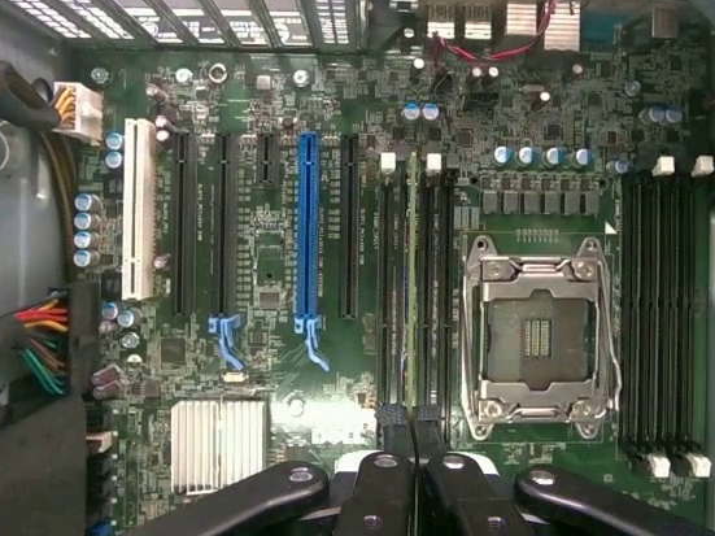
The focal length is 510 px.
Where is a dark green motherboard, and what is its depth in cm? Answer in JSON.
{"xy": [266, 290], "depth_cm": 25.6}
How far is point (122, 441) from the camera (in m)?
0.252
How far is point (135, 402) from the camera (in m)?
0.252
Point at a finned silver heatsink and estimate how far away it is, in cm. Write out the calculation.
Location: (217, 443)
Opposite edges: (171, 444), (267, 444)
Size in the image = 267 - 171 = 96 px
Actual size: about 4.6 cm
Distance = focal length * actual size / size in the image = 510 * 4.6 / 96 = 24.4 cm
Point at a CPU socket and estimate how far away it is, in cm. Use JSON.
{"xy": [537, 336], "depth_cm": 25.7}
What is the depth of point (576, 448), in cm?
26.0
